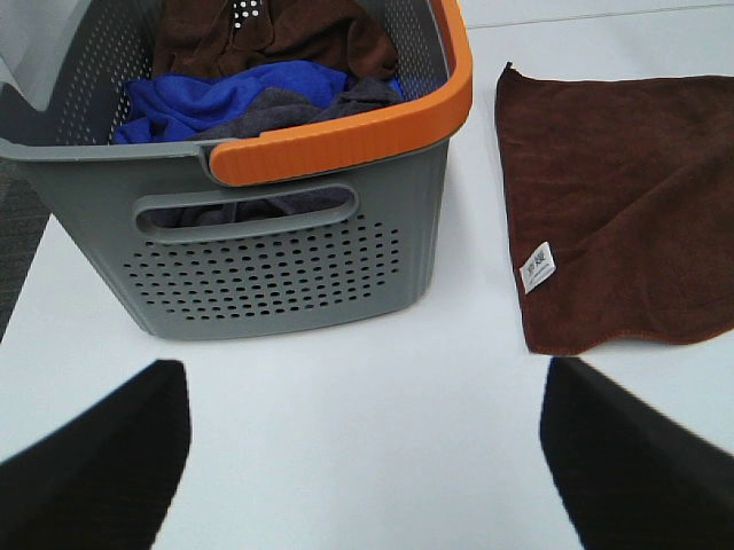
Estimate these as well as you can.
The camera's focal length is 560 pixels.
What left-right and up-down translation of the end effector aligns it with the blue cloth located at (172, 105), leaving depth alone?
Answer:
Aligning the claw with the blue cloth located at (172, 105) in the tool frame takes 6.0 in to the left and 0.7 in up.
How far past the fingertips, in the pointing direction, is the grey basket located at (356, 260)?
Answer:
To be level with the grey basket located at (356, 260), the gripper must still advance 9.2 in.
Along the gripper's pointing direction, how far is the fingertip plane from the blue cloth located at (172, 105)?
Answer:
The approach depth from the fingertips to the blue cloth located at (172, 105) is about 14.9 in.
